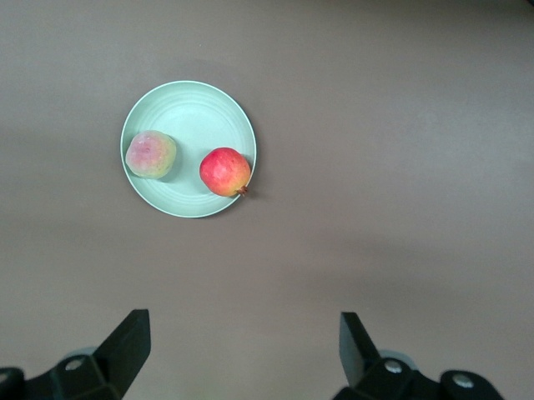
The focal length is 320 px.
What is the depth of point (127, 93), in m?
0.548
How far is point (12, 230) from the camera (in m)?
0.586
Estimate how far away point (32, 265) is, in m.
0.596
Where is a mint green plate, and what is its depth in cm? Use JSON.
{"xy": [195, 112], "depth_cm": 54.6}
